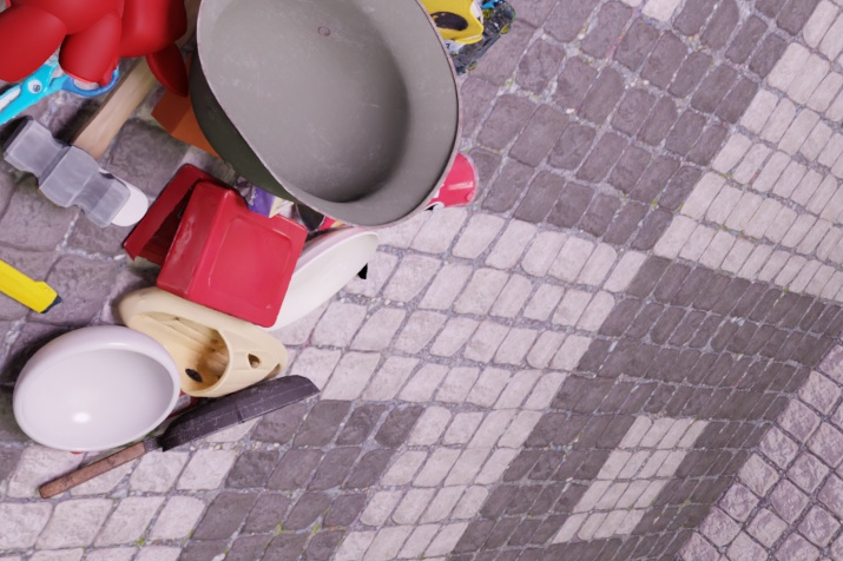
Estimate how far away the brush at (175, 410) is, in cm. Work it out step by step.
Opposite edges: (83, 455), (198, 397)
True span parallel to the image plane: about 15.2 cm
Span in pixels = sqrt((198 - 83)^2 + (455 - 397)^2) = 129 px
Focal length: about 1080 px
Depth = focal length * true span / span in pixels = 1080 * 15.2 / 129 = 127.3 cm
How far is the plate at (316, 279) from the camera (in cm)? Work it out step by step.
Opposite edges: (268, 328), (379, 241)
True span parallel to the image plane: about 16.8 cm
Span in pixels = sqrt((379 - 268)^2 + (328 - 241)^2) = 141 px
Depth = focal length * true span / span in pixels = 1080 * 16.8 / 141 = 128.7 cm
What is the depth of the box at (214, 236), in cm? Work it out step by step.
Opposite edges: (146, 212), (287, 290)
True span parallel to the image plane: about 17.4 cm
Span in pixels = sqrt((287 - 146)^2 + (290 - 212)^2) = 161 px
Depth = focal length * true span / span in pixels = 1080 * 17.4 / 161 = 116.7 cm
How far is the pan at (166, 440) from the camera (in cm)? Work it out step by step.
Opposite edges: (38, 488), (313, 382)
True span parallel to the image plane: about 35.2 cm
Span in pixels = sqrt((313 - 38)^2 + (488 - 382)^2) = 295 px
Depth = focal length * true span / span in pixels = 1080 * 35.2 / 295 = 128.9 cm
